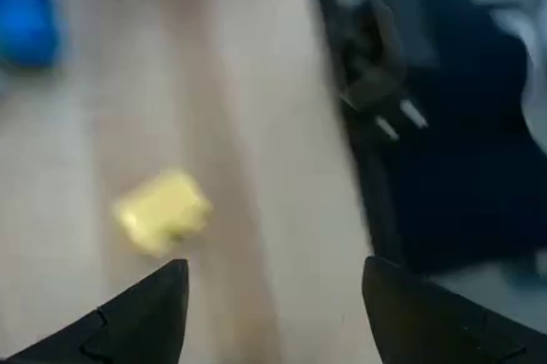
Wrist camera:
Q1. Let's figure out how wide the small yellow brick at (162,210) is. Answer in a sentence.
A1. A grasp on the small yellow brick at (162,210) requires a jaw opening of about 1.3 inches.

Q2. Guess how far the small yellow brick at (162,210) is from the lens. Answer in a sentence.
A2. The estimated depth of the small yellow brick at (162,210) from the camera is 6.3 inches.

